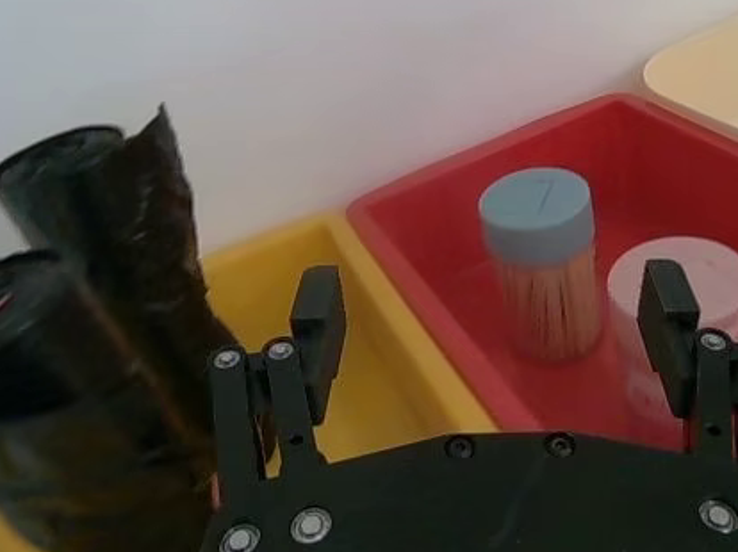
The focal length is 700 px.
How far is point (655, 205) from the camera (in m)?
0.41
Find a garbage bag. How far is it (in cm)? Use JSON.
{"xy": [36, 419], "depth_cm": 14.9}
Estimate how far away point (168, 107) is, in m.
0.32
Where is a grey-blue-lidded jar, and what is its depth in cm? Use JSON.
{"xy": [535, 214], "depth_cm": 30.4}
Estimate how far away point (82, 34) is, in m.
0.29
